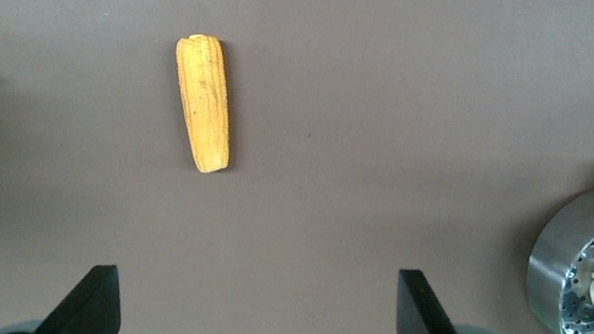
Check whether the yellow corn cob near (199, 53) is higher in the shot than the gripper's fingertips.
Yes.
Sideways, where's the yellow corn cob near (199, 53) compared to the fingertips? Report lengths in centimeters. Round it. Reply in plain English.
In the left-right direction, the yellow corn cob near (199, 53) is displaced from the claw by 9 cm to the left.
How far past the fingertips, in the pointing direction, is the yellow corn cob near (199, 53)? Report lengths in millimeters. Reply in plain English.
The forward offset of the yellow corn cob near (199, 53) from the gripper's fingertips along the gripper's axis is 369 mm.
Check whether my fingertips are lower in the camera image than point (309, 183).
Yes.
